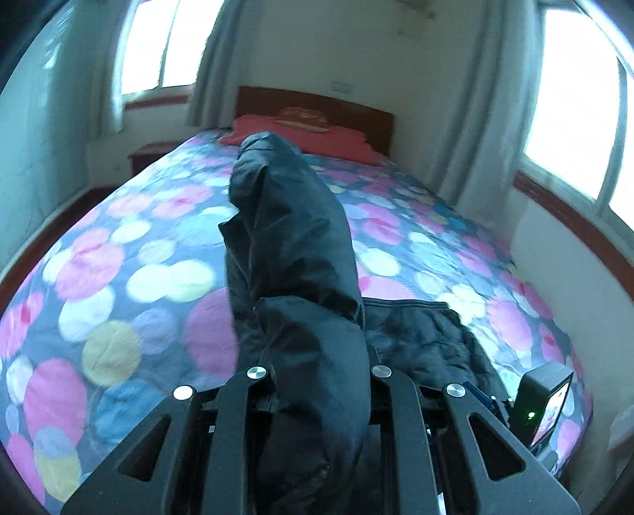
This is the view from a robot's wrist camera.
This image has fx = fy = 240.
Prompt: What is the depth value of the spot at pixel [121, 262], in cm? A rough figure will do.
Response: approx. 35 cm

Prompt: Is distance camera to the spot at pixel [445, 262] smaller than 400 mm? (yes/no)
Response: no

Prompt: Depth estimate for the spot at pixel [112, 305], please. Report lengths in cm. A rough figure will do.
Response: approx. 27 cm

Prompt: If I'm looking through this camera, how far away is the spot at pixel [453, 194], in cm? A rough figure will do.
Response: approx. 91 cm

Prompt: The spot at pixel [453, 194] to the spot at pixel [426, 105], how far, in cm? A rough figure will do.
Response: approx. 79 cm

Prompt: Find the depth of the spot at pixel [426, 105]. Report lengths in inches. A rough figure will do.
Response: approx. 48 in

